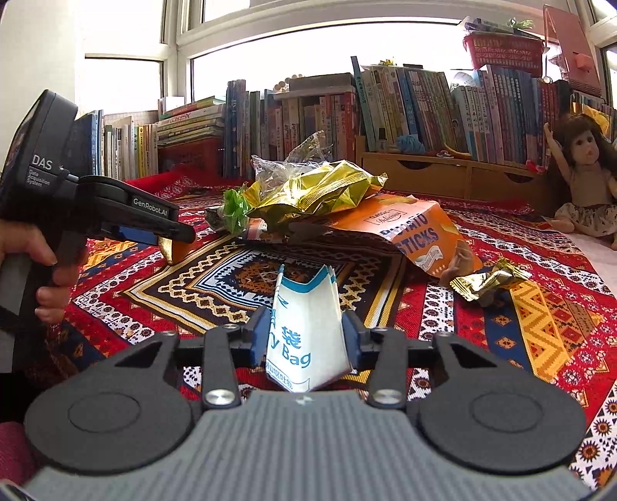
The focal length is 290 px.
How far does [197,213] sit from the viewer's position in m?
0.471

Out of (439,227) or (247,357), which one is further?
(439,227)

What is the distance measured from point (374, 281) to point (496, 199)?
44.9cm

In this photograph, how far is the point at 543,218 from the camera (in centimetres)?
37.2

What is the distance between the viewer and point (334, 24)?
0.672 metres

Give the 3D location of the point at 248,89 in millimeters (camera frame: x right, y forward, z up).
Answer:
(-152, 671, 420)

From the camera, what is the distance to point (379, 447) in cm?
4.2

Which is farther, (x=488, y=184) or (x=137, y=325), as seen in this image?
(x=488, y=184)

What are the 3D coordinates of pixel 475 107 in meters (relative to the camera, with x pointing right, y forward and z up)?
(0.357, 0.477, 0.295)

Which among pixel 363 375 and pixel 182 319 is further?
pixel 182 319

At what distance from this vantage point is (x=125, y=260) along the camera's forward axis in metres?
0.294

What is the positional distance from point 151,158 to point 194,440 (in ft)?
2.796

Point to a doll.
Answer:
[586,181]

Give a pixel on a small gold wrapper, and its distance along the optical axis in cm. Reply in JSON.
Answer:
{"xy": [490, 281], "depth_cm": 19.0}

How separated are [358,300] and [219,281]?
120 mm

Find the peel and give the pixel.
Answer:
(174, 249)

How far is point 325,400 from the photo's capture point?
0.187ft

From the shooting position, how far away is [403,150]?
1.883ft

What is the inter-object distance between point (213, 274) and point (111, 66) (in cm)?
96.1

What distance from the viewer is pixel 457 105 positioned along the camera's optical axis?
526mm
